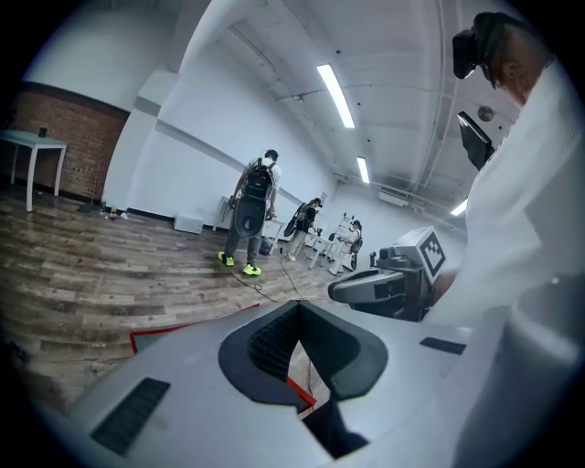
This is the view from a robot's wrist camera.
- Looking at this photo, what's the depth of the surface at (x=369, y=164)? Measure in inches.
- ~143.3 inches
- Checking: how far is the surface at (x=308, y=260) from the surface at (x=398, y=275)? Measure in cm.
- ~375.8 centimetres
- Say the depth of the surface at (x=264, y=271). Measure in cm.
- ~207.4 centimetres
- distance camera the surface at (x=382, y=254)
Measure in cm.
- ~22.1 centimetres
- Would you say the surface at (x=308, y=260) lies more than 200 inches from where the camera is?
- no
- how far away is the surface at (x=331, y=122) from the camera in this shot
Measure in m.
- ~2.639 metres
